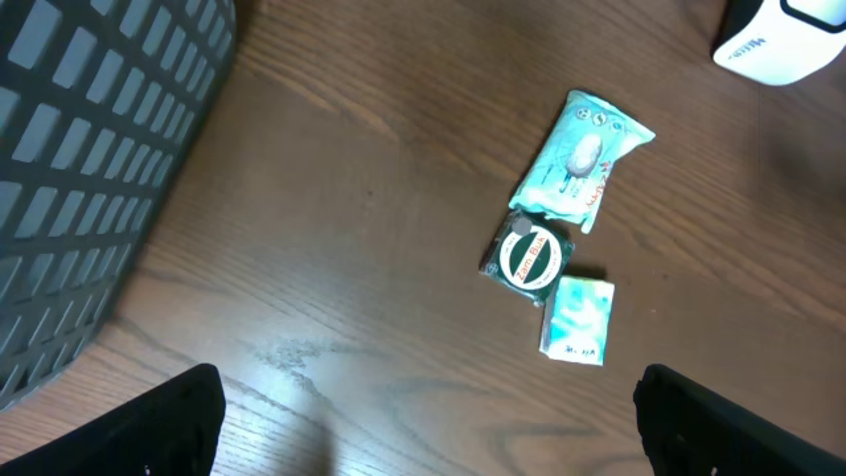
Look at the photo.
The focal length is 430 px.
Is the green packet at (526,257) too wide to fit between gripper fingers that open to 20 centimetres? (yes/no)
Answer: no
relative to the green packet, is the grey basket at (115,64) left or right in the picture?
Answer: left
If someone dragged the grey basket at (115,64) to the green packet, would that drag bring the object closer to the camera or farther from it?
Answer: farther
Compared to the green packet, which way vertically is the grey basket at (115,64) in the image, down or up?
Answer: up
